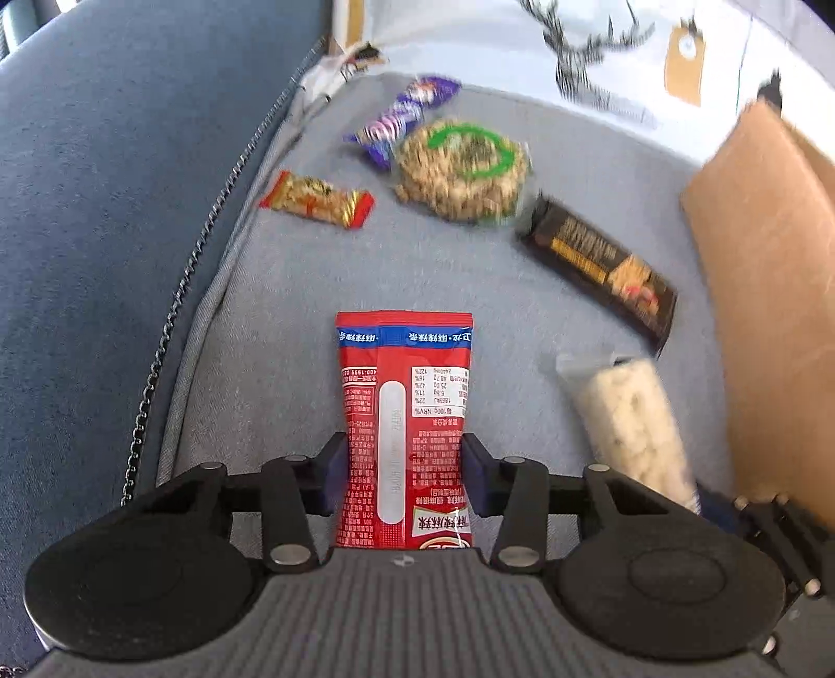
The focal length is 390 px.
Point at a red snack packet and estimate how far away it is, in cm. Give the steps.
Position in the image: (404, 361)
Opposite edges: (348, 430), (462, 430)
Apparent size = 462 - 348 = 114 px
Actual size: about 4.5 cm
Distance from the camera = focal length * actual size / apparent size = 390 * 4.5 / 114 = 15.4 cm
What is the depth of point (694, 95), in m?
0.306
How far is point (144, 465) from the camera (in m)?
0.138
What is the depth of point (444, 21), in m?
0.308
